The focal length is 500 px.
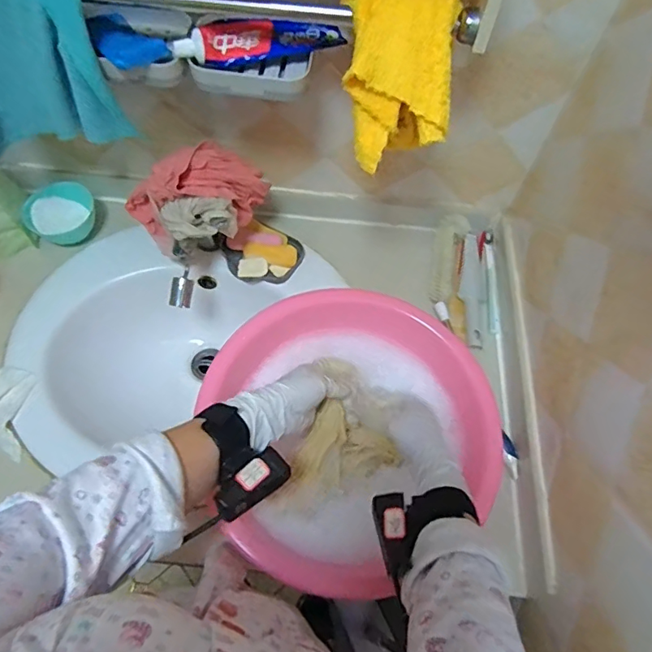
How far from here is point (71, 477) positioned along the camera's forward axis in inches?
14.66

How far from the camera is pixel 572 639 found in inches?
19.78

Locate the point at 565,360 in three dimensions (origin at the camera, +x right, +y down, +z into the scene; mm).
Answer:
(274, 39, 575)

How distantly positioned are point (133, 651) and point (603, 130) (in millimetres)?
610

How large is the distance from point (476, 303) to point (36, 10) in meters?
0.634

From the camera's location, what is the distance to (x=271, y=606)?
0.445m

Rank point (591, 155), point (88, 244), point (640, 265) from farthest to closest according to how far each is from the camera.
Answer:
point (88, 244) → point (591, 155) → point (640, 265)

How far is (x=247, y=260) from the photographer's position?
75.8 centimetres

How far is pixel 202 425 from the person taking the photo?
17.98 inches

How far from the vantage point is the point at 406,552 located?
1.490 feet

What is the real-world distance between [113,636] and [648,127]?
0.562 meters

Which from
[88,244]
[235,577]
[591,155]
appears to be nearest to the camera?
[235,577]

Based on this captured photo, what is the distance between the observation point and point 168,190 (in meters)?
0.616

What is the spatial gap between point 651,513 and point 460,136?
0.510 m

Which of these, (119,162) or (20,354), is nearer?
(20,354)

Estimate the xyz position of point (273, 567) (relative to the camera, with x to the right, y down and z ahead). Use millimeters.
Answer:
(-56, 258, 541)

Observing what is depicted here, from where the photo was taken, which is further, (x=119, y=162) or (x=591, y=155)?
(x=119, y=162)

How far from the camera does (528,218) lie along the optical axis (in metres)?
0.724

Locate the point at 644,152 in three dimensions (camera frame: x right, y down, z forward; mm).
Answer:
(290, -158, 457)

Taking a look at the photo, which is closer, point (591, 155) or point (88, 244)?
point (591, 155)

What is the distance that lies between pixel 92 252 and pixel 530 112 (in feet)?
2.148

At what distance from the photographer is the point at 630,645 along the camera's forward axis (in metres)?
0.415

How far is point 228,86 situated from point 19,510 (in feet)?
1.432
